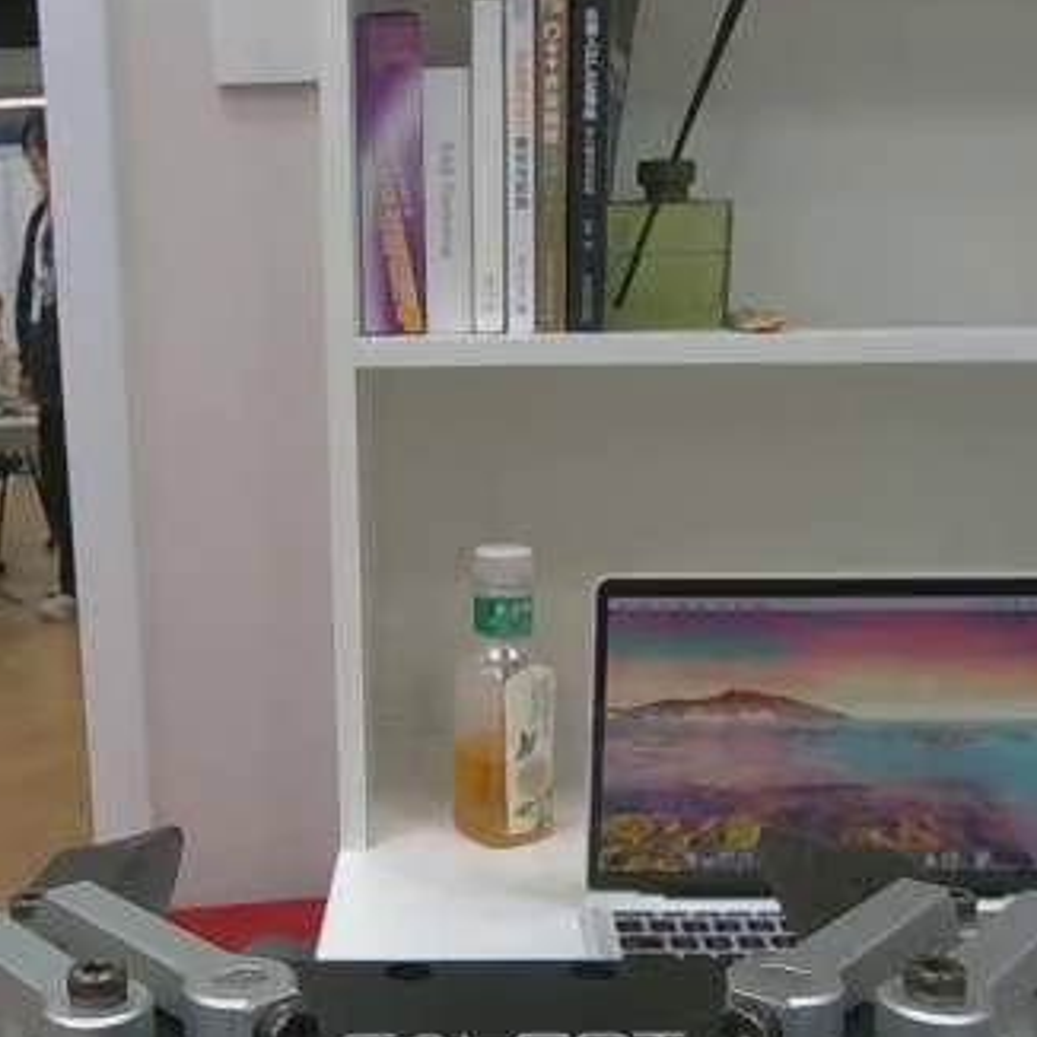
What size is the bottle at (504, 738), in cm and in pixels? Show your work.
Actual span ≈ 20.3 cm
Endpoints: (504, 545), (504, 844)
Span in pixels = 844 − 545 = 299 px
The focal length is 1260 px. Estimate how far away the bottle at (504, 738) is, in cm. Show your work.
Depth = focal length × actual span / span in pixels = 1260 × 20.3 / 299 = 85.5 cm
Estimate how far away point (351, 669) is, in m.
0.828
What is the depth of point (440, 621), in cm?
106.4
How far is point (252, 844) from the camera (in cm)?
112.5
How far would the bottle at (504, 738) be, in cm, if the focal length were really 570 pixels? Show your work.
Depth = focal length × actual span / span in pixels = 570 × 20.3 / 299 = 38.7 cm
